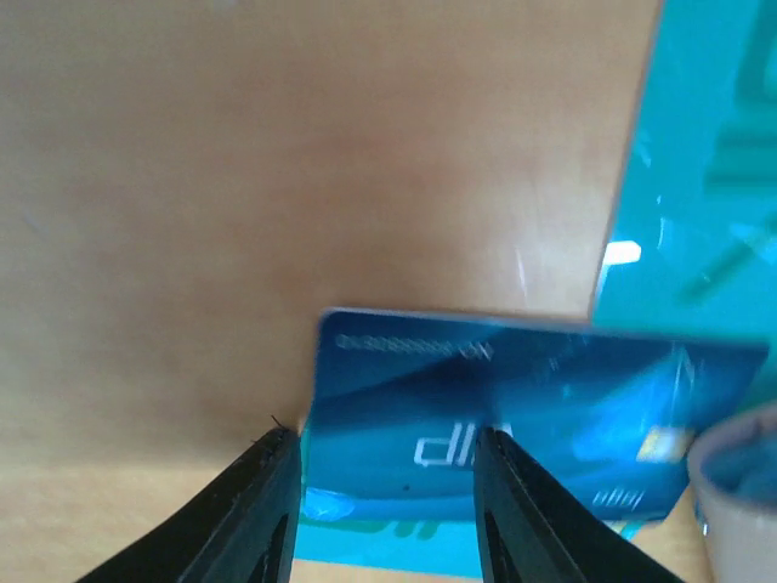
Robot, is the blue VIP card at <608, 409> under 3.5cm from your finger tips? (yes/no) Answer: No.
